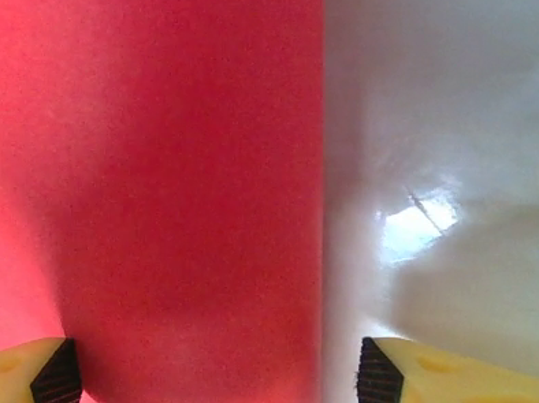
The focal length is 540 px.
**Question:** Compute the x-y correction (gripper frame, no approach) needed to point the gripper at the sheet at column 119, row 74. Use cm.
**Answer:** 1.4 to the left / 5.1 up

